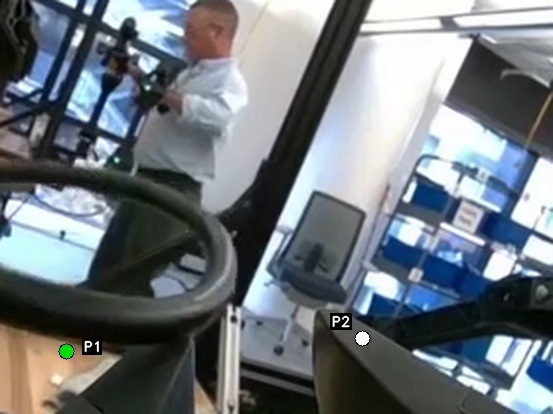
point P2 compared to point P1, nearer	Point P2.
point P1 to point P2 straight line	0.68 m.
